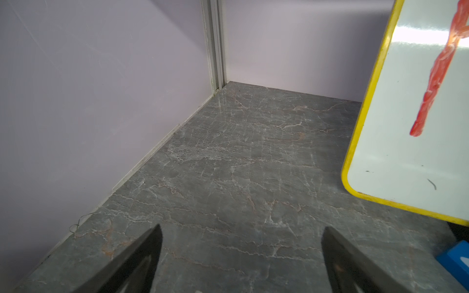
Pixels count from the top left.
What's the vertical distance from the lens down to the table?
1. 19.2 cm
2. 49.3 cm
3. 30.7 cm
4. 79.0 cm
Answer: 1
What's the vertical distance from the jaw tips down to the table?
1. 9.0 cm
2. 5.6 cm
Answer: 1
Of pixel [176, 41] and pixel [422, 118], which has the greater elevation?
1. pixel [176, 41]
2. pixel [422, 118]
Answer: 1
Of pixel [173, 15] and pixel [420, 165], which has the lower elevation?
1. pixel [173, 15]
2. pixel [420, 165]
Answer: 2
